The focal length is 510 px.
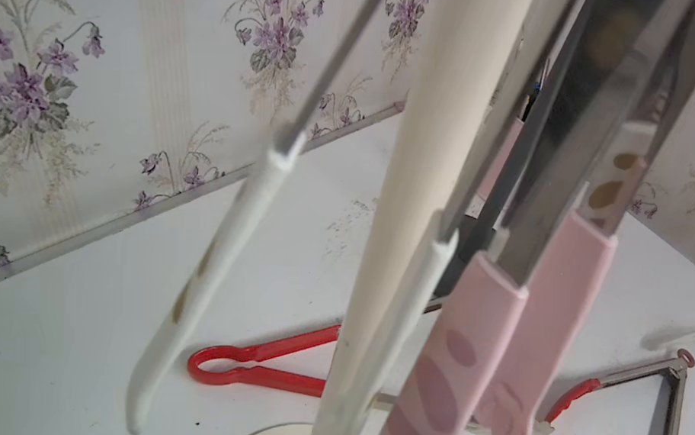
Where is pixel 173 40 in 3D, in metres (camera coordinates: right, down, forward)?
(-0.140, -0.137, 0.491)

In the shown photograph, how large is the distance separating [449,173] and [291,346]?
0.356 m

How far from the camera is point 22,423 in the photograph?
1.240 ft

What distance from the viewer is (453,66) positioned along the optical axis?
0.104 meters

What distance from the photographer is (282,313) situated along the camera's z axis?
0.478 meters

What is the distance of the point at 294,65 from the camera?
61.0 cm

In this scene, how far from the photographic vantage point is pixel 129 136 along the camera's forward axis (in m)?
0.507

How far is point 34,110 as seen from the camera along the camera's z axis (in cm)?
43.7

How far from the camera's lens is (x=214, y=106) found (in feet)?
1.842

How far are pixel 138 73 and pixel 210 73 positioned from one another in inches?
2.79

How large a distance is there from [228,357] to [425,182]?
1.148 feet

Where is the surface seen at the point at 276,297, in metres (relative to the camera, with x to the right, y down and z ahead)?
(-0.061, 0.071, 0.489)

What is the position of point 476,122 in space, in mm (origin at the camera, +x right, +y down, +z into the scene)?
(28, -19, 109)

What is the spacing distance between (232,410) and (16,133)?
24.6 cm

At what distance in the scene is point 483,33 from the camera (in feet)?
0.322

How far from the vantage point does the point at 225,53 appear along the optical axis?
0.538m
